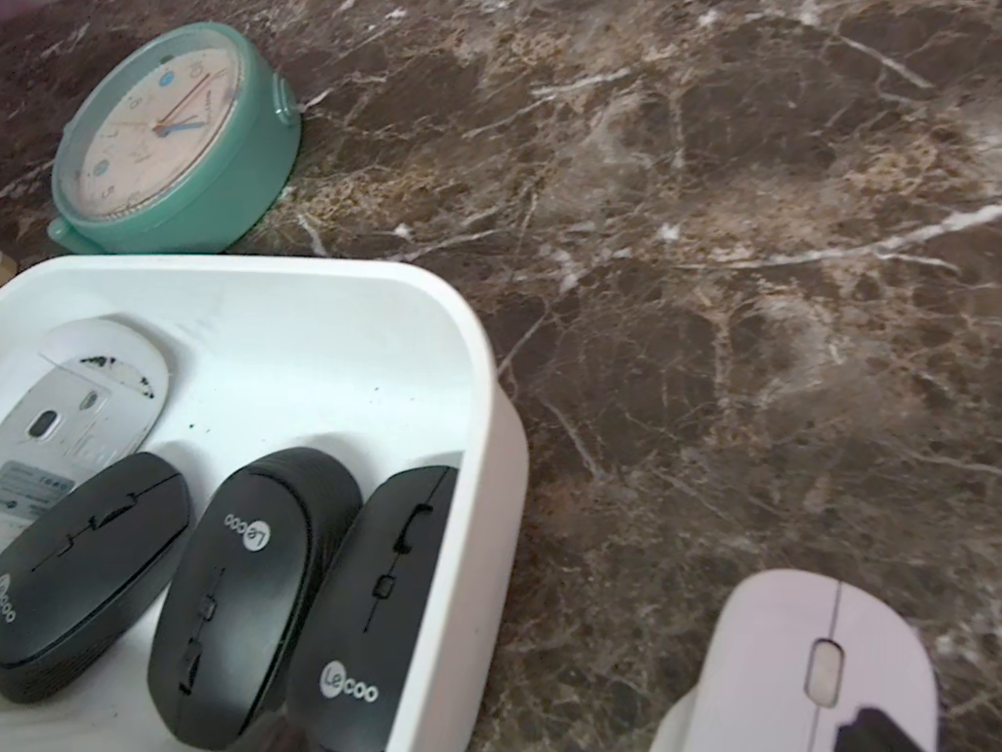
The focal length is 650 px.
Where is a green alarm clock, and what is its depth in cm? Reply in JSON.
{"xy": [183, 137], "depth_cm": 32.2}
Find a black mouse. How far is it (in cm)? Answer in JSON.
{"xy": [280, 513], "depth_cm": 22.4}
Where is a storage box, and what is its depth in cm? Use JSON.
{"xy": [338, 356], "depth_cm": 26.0}
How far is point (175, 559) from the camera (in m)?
0.26
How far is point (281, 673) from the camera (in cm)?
21.5
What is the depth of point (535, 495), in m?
0.23
